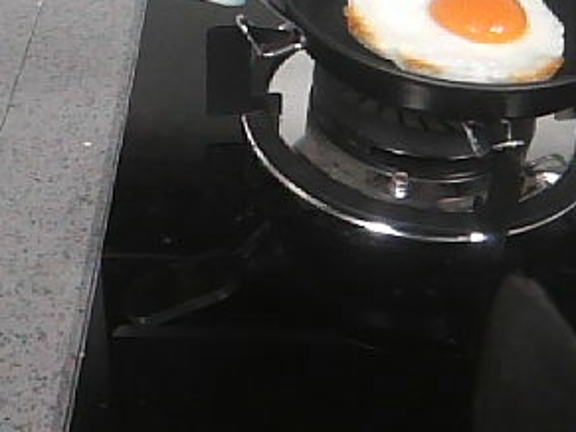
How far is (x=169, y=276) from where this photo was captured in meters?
0.406

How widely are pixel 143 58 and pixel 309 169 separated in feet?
0.439

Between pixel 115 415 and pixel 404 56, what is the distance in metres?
0.184

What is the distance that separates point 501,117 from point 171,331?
15.4cm

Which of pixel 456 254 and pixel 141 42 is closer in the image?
pixel 456 254

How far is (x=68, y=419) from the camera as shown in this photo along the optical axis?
356 millimetres

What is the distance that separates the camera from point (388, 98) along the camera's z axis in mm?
383

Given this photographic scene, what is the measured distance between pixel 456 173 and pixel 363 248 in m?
0.054

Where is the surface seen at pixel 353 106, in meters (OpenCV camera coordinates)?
(0.030, -0.050, 0.441)

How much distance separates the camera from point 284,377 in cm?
37.3

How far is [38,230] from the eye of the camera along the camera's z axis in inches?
16.72

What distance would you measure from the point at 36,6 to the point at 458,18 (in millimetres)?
260

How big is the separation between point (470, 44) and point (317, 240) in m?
0.106

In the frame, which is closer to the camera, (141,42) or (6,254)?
(6,254)

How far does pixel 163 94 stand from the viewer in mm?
496

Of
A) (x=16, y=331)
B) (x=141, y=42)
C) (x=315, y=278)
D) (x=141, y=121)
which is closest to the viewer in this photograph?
(x=16, y=331)

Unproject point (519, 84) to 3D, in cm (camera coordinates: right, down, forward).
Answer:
(8.7, -5.0, 36.8)

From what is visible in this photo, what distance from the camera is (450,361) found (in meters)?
0.383

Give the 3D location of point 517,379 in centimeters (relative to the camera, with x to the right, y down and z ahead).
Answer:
(2.5, 1.8, 11.1)

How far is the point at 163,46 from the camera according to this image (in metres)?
0.527

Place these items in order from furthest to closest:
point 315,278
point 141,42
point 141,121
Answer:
point 141,42 > point 141,121 > point 315,278

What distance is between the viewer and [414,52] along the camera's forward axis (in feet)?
1.330
